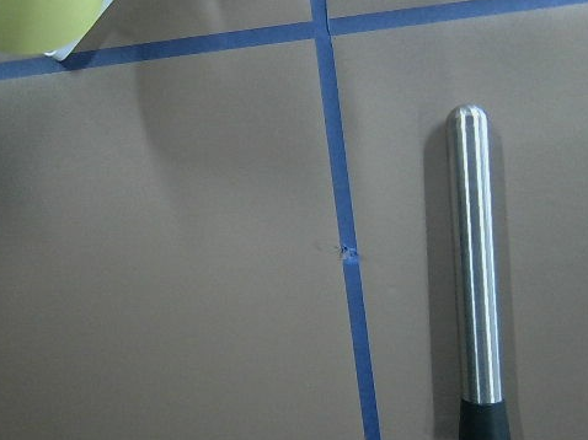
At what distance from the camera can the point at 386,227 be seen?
34.7 centimetres

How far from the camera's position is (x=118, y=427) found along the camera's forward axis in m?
0.353

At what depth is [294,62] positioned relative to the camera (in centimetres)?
34.1

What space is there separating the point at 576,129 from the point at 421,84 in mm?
97

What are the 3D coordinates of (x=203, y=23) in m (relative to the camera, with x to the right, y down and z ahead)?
(-0.053, -0.115, 0.339)

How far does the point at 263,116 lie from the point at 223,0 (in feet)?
0.231

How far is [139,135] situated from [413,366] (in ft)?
0.716

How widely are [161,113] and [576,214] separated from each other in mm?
257

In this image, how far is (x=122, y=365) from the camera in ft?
1.150

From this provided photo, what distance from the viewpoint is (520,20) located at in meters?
0.340

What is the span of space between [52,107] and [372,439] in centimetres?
28.0

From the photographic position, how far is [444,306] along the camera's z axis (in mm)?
349

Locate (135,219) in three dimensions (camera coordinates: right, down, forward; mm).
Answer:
(-95, 0, 345)

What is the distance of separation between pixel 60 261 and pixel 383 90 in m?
0.219

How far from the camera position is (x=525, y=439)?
0.355m

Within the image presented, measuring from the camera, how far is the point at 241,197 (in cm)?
34.5

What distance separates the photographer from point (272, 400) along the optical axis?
0.352 metres

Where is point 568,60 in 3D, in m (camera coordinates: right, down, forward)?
(0.163, -0.094, 0.341)
